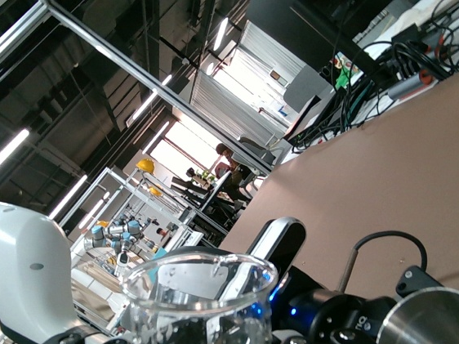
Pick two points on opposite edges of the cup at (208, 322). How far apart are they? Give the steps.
True size ≈ 4.9 cm
Edges: (131, 322), (269, 322)
Size in pixels = 269 − 131 = 138 px
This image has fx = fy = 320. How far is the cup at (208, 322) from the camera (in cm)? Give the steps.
Distance = focal length × true size ÷ size in pixels = 320 × 4.9 ÷ 138 = 11.4 cm
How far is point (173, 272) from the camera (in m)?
0.14
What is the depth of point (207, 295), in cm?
12.9
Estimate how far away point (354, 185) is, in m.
0.60
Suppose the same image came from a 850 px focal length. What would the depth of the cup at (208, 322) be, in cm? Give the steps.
Distance = focal length × true size ÷ size in pixels = 850 × 4.9 ÷ 138 = 30.2 cm
